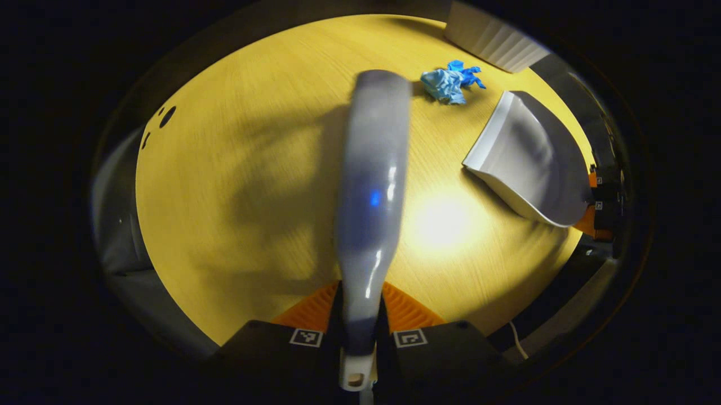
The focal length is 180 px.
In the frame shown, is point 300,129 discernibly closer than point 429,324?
No

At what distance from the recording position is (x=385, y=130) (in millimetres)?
100

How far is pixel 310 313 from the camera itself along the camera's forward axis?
0.083m

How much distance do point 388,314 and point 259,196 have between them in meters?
0.142

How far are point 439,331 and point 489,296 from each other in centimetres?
15.8

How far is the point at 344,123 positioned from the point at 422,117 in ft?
0.240

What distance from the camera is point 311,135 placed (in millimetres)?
139

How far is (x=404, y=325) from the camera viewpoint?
0.242 feet

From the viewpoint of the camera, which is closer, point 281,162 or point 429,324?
point 429,324

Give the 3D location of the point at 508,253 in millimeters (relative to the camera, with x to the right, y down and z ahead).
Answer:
(172, 63, 148)

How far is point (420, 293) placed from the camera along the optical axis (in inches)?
5.65

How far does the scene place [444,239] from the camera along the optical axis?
14.4 centimetres

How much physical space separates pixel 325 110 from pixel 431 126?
99 mm

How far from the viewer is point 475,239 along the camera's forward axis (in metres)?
0.146

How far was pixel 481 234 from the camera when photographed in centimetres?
14.6

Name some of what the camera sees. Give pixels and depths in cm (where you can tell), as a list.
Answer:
- table (236, 185): 13.7 cm
- grey broom (372, 185)

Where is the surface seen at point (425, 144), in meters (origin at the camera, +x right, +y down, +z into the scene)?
(0.058, -0.063, 0.144)
